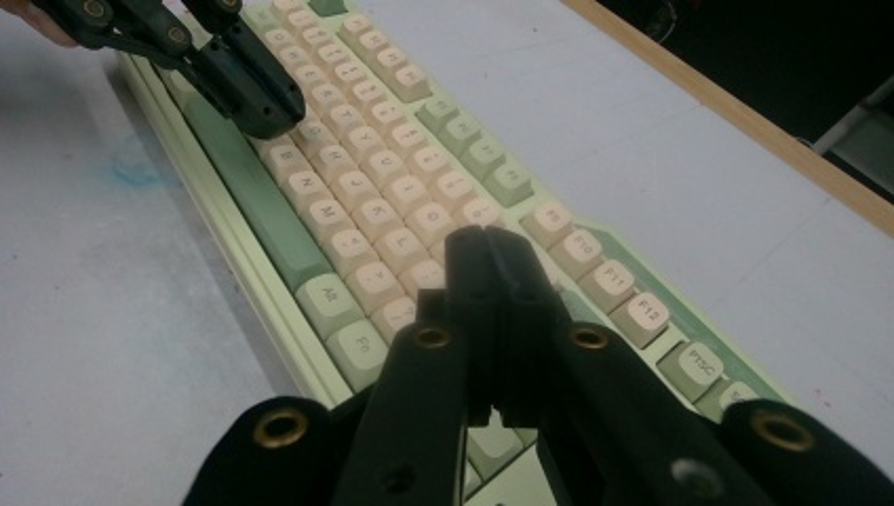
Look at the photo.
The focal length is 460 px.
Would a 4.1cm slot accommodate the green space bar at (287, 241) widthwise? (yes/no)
yes
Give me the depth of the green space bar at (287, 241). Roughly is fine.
18cm or so.
